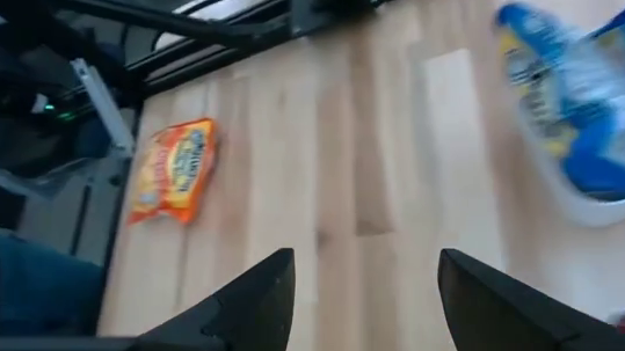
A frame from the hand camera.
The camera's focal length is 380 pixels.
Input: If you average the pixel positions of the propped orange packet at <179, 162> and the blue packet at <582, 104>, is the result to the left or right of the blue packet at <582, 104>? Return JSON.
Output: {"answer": "left"}
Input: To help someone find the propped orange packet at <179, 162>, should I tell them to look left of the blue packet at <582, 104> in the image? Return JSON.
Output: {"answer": "yes"}
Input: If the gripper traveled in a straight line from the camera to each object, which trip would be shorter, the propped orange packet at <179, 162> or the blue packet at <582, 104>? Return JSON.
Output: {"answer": "the blue packet"}
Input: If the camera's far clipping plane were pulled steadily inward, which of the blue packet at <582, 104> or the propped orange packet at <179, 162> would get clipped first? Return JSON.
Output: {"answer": "the propped orange packet"}
